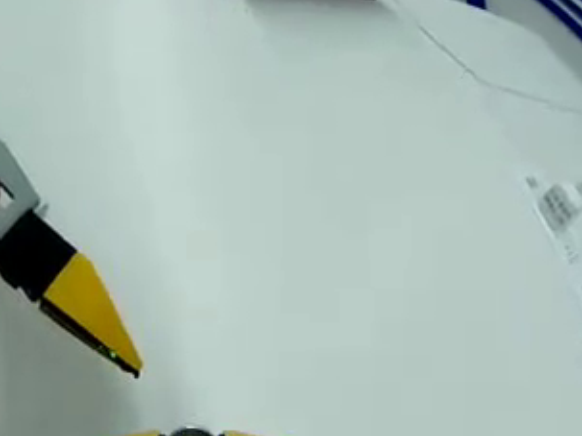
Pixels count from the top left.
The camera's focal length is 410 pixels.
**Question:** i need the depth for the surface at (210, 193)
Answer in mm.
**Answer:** 254

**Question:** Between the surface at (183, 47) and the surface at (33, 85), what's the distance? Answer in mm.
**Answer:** 144

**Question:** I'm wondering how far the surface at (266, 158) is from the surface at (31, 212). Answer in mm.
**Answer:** 187

